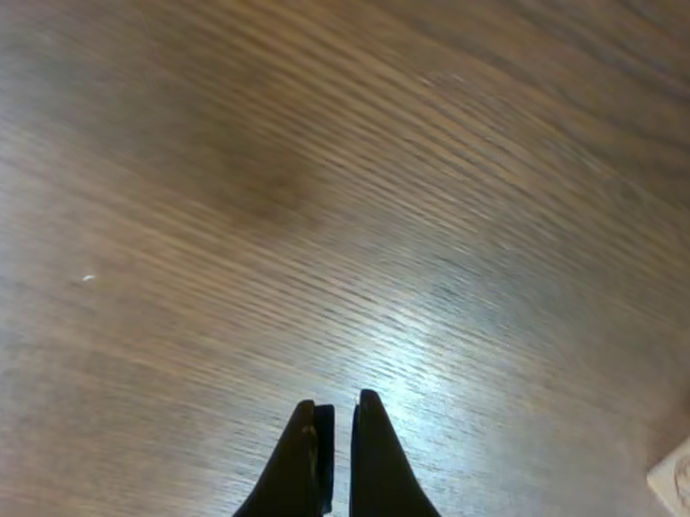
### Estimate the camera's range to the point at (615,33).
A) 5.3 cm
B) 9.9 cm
B

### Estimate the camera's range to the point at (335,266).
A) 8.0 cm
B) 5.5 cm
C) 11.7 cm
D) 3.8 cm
C

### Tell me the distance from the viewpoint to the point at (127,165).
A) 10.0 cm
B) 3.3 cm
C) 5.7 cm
A

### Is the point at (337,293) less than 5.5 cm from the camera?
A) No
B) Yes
A

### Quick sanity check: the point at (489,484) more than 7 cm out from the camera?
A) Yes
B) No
A

